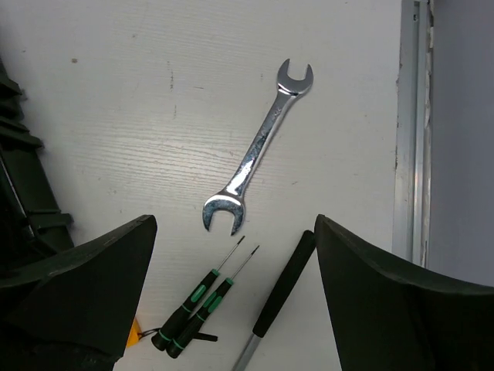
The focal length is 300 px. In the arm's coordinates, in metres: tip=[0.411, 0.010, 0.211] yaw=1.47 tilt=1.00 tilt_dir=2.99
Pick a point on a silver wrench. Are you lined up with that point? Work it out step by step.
Silver wrench: pixel (228, 200)
Spot straight below the gripper: (228, 223)
Error right in the picture: about 0.000 m
Error up in the picture: about 0.026 m
Picture right, in the arm's axes = (cos(yaw), sin(yaw)) = (cos(1.47), sin(1.47)) = (0.101, 0.995)
Picture up, in the arm's axes = (-sin(yaw), cos(yaw)) = (-0.995, 0.101)
Move = error right * picture right + error up * picture up = 0.000 * (0.101, 0.995) + 0.026 * (-0.995, 0.101) = (-0.026, 0.003) m
New position = tip + move = (0.411, 0.010) + (-0.026, 0.003) = (0.385, 0.013) m
Distance to move = sqrt((-0.026)^2 + 0.003^2) = 0.026 m
Lined up (within 0.02 m)? 0.026 >= 0.02, so no
